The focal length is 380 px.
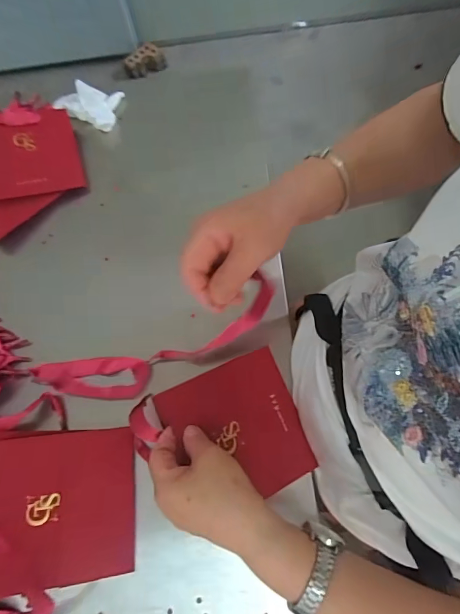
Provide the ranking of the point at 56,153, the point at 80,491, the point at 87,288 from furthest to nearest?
the point at 56,153 → the point at 87,288 → the point at 80,491

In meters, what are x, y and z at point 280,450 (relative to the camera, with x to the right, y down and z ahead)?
(0.054, 0.151, 0.398)

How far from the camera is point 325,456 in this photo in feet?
1.210

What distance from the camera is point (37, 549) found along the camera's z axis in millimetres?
369

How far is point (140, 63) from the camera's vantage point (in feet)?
5.693

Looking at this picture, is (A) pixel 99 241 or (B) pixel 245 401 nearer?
(B) pixel 245 401

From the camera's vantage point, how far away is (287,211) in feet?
0.938

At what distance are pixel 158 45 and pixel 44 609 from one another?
6.796 ft

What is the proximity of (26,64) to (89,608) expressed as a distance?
2.275 meters

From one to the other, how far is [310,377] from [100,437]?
0.241 meters

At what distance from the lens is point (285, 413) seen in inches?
16.38

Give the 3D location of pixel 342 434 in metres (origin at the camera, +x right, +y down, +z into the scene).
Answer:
(0.102, 0.115, 0.340)

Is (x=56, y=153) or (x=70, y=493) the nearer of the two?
(x=70, y=493)

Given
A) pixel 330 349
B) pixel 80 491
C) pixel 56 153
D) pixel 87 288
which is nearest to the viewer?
pixel 330 349

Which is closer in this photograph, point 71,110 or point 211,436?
point 211,436

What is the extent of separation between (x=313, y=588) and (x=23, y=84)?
2.432 meters

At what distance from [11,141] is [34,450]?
1.419ft

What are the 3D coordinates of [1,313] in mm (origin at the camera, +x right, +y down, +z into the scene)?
(-299, 8, 494)

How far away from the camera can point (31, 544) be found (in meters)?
0.370

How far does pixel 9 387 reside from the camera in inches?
18.84

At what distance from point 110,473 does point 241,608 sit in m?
0.185

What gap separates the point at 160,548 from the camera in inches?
15.31

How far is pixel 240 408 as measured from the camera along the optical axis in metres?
0.396
